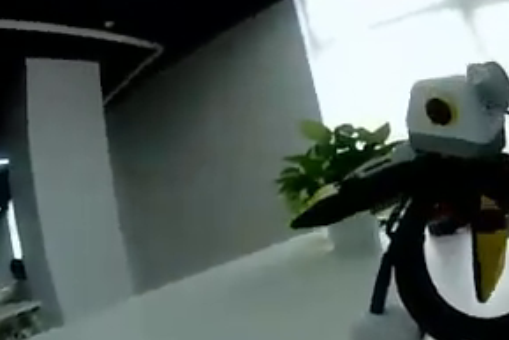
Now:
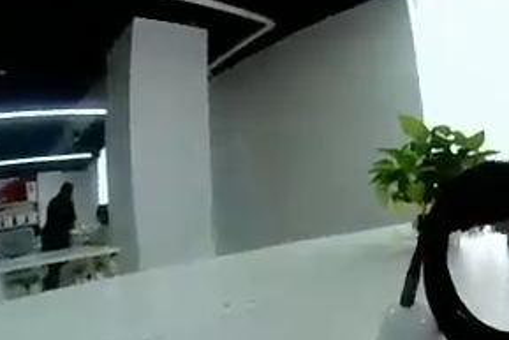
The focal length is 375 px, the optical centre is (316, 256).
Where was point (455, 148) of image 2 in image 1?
[360, 145]
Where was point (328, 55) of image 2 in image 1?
[221, 72]
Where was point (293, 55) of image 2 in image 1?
[186, 77]
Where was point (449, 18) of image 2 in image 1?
[340, 18]
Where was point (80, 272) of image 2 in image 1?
[7, 332]
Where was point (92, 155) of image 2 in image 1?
[1, 209]
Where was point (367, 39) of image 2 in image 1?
[258, 51]
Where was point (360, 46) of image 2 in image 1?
[252, 59]
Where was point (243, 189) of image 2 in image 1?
[153, 221]
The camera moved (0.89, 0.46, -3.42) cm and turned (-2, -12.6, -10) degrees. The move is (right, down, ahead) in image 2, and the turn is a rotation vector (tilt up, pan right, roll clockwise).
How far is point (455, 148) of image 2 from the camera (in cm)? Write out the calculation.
Match in image 1: (360, 145)
Lens distortion: too large to triangulate
Depth by eye: about 92.5 cm
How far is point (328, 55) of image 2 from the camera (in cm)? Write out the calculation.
Match in image 1: (221, 72)
Lens distortion: too large to triangulate
Depth by eye: about 273.3 cm
